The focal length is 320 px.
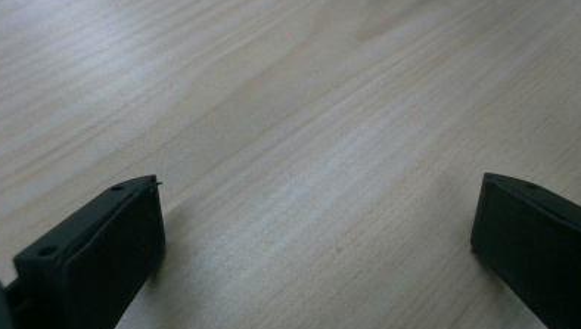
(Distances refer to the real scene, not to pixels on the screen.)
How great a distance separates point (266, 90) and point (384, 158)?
0.169 feet

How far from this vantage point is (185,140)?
0.375ft

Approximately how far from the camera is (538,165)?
0.360 feet

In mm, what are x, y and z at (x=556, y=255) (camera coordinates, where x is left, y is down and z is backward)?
(-53, 18, -63)

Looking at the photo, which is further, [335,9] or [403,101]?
[335,9]

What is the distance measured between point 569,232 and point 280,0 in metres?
0.14

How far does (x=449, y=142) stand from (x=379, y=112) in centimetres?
2.7

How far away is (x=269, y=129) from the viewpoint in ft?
0.38

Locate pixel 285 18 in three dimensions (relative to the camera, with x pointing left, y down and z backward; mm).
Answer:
(2, -66, -143)

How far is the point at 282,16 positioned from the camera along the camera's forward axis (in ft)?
0.47

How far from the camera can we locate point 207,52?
134 mm

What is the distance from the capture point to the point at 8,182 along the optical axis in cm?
10.7

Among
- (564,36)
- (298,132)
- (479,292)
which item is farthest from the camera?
(564,36)

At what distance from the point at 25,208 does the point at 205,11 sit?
0.10 m

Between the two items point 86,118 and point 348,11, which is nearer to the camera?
point 86,118

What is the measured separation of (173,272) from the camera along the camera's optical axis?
94 mm

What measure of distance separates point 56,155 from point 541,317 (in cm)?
14.7

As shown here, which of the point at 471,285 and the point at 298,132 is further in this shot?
the point at 298,132

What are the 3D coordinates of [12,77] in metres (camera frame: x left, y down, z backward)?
(0.111, -0.035, -0.127)

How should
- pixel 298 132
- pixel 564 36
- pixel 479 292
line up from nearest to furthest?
pixel 479 292
pixel 298 132
pixel 564 36

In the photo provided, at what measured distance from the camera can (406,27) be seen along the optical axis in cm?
14.1

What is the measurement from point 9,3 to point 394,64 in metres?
0.18

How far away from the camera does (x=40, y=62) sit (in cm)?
13.1
